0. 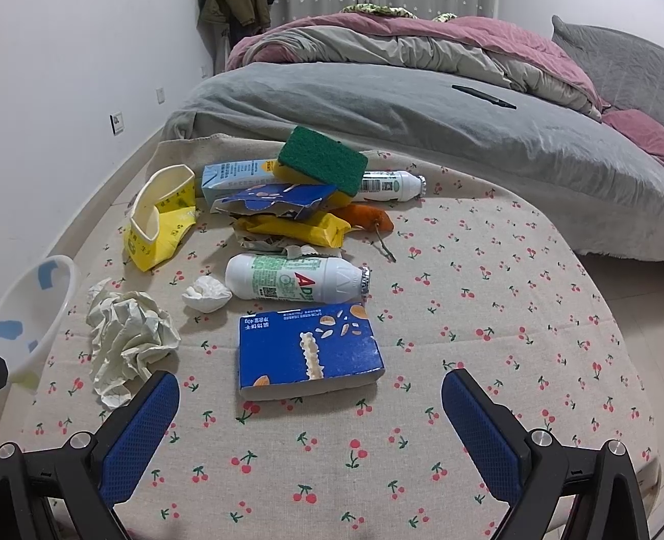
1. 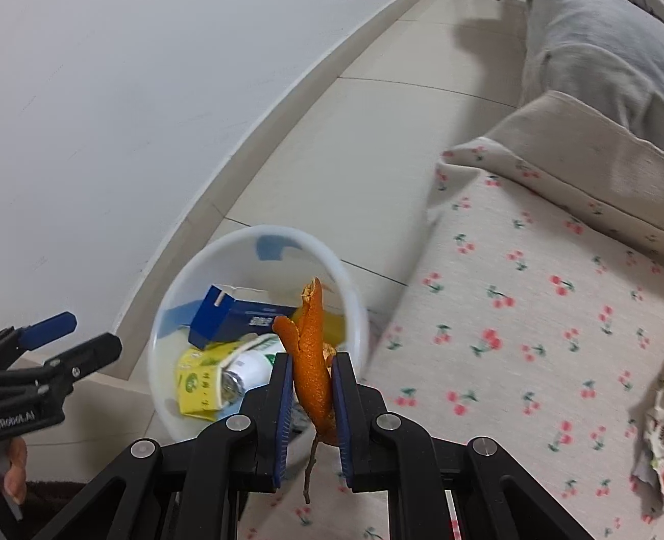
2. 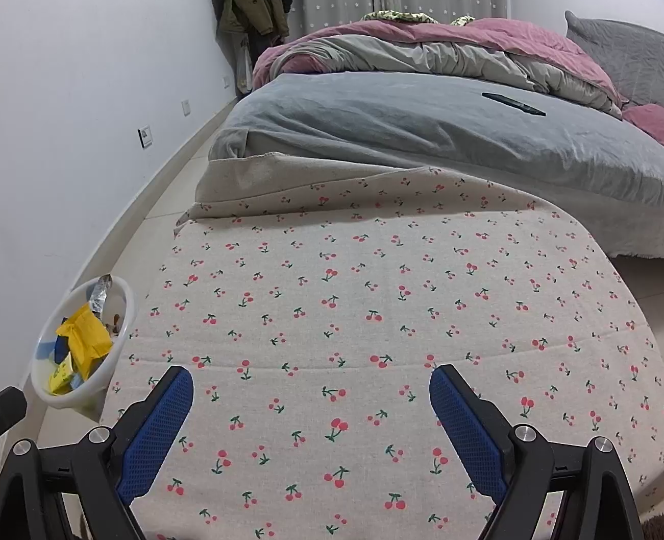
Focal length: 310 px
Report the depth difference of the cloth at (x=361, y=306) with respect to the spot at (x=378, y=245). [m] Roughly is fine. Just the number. -0.06
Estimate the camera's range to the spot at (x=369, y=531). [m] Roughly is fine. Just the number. 0.14
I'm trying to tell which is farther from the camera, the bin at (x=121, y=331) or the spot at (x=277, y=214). spot at (x=277, y=214)
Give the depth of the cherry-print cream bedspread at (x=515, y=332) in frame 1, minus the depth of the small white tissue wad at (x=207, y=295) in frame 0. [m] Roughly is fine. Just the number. -0.08
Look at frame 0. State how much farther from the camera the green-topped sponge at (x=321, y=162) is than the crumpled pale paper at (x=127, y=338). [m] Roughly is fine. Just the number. 0.11
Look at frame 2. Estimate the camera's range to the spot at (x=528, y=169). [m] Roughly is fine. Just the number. 0.38
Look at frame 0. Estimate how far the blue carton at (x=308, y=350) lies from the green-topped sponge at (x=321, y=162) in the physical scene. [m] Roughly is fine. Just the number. 0.19
